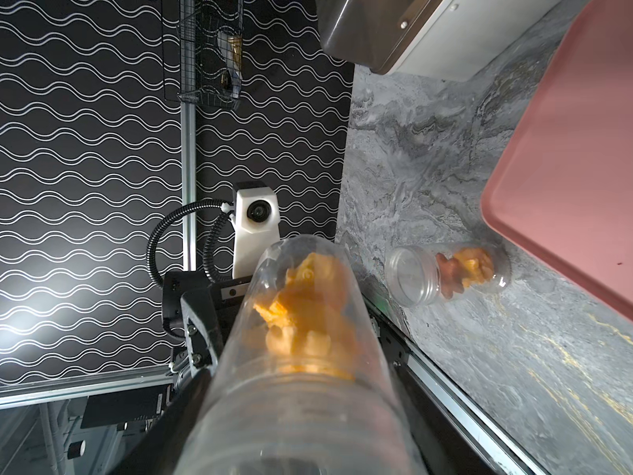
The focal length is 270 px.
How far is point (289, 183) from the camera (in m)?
0.742
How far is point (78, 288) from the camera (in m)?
0.624
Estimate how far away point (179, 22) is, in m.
0.569
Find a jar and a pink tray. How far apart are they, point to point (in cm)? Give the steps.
Jar: at (431, 272), depth ≈ 27.8 cm
Pink tray: at (587, 196), depth ≈ 24.1 cm
Offset across the image ≈ 14.3 cm
Depth offset = 27.8 - 24.1 = 3.7 cm
Total distance = √(offset across the image² + depth offset²) = √(14.3² + 3.7²) = 14.8 cm
